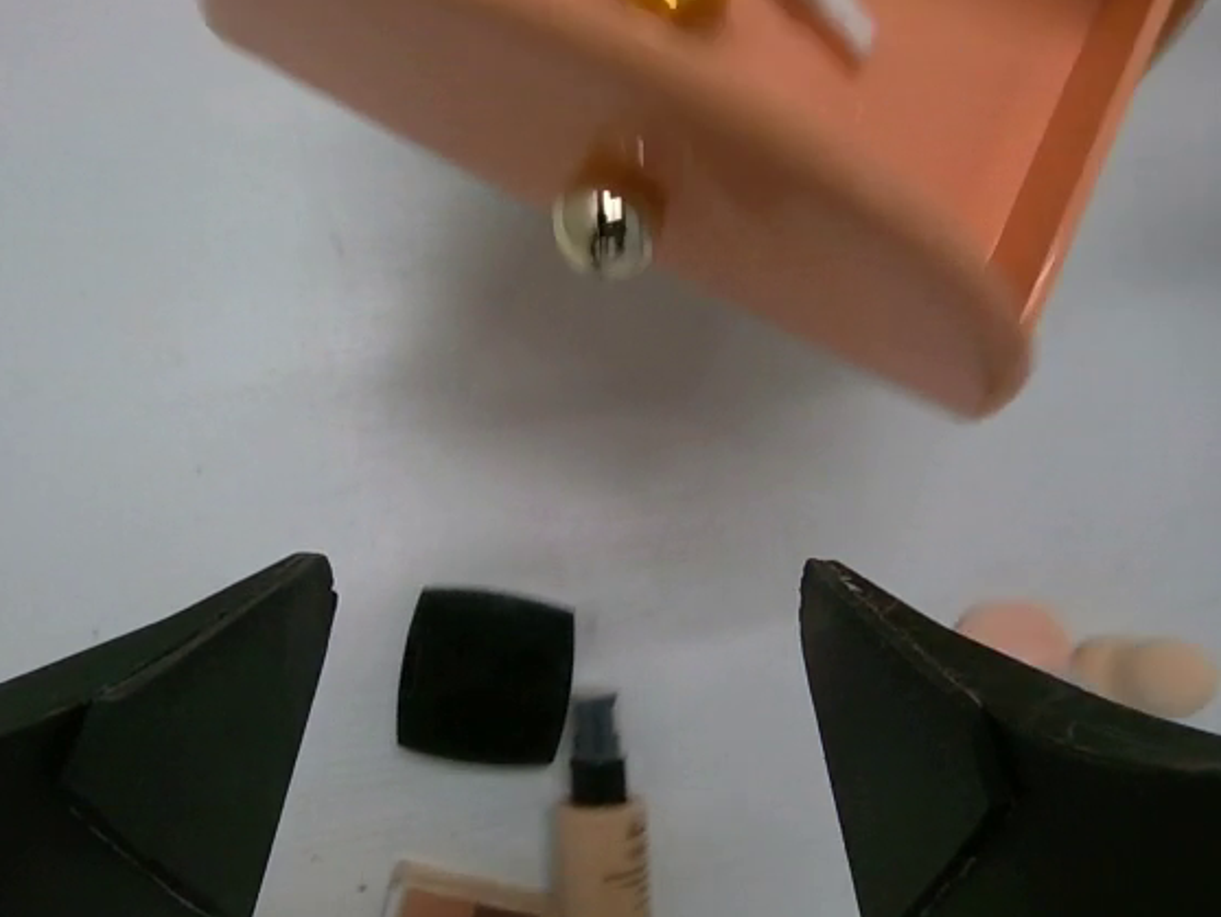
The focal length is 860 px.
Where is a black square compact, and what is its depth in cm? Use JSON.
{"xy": [482, 677], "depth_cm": 33.6}
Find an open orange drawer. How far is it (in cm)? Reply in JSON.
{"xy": [784, 167], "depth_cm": 15.1}
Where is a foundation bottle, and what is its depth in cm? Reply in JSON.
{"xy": [602, 845], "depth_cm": 32.3}
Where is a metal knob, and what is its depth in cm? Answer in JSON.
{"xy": [602, 219], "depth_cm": 17.5}
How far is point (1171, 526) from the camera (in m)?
0.409
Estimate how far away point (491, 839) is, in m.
0.348
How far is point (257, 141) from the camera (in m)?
0.368
